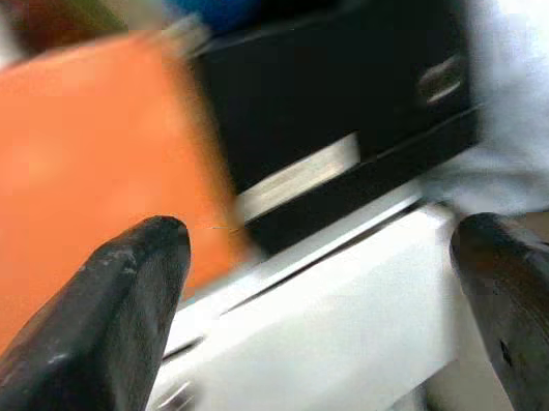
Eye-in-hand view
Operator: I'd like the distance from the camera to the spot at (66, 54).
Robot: Approximately 7.5 in.
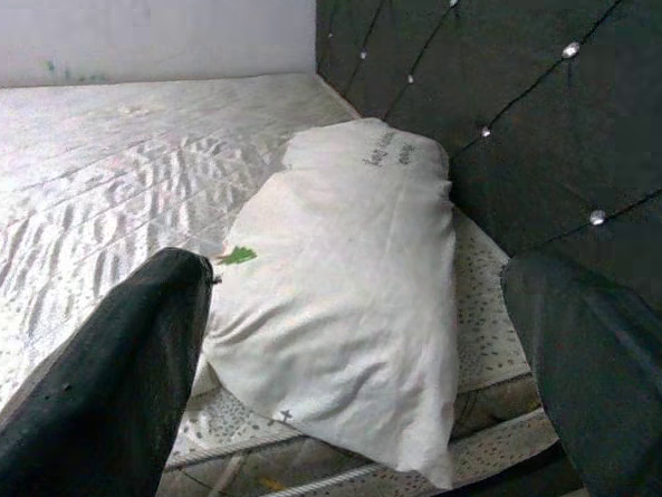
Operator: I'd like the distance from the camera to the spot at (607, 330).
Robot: Approximately 2.8 in.
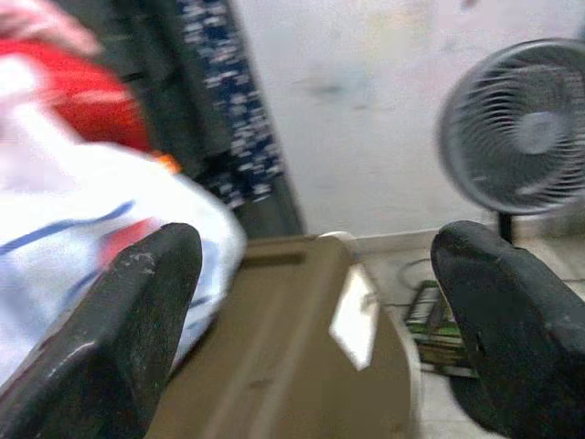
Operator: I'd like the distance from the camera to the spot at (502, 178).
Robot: Approximately 23.0 in.
